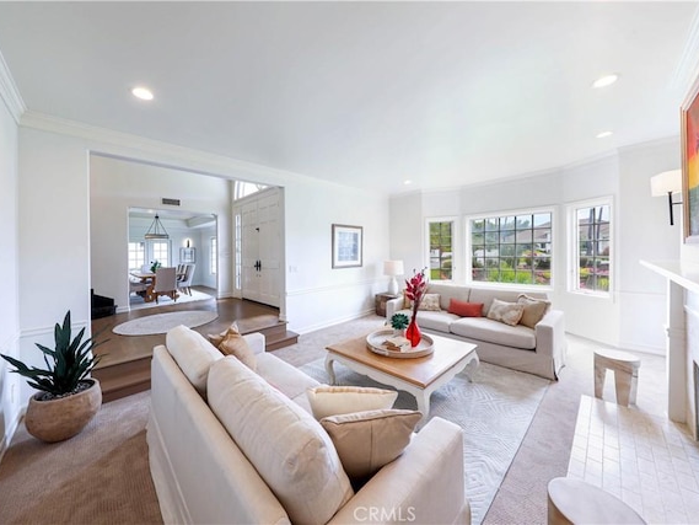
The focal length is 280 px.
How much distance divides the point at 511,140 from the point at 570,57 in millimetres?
1527

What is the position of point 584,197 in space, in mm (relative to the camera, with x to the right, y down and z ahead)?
(3396, -944, 4284)

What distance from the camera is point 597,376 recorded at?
8.81 feet

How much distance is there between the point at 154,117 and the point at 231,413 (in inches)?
110

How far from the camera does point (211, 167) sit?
3548 millimetres

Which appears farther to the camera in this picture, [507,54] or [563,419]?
[563,419]

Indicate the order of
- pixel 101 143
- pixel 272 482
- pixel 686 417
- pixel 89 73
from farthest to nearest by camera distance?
pixel 101 143
pixel 686 417
pixel 89 73
pixel 272 482

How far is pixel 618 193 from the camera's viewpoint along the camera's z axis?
12.6 ft

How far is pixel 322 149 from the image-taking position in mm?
3501

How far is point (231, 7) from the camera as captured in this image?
1470 mm

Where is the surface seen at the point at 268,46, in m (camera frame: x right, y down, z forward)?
(-0.51, -1.35, 1.75)

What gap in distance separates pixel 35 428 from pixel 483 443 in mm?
3211

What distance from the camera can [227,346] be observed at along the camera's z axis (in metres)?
1.93

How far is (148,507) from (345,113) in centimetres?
315

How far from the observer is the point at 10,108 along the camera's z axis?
7.03 feet

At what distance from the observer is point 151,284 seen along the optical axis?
6.39 m

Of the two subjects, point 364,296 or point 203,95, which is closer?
point 203,95

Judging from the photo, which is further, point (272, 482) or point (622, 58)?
point (622, 58)

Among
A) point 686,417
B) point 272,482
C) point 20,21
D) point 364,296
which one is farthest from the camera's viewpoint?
point 364,296

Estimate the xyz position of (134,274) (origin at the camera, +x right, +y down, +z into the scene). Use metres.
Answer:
(-5.78, 0.34, 7.33)

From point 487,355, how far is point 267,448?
10.8 feet

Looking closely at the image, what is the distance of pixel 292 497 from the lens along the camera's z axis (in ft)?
2.64

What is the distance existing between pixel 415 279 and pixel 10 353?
3.43m
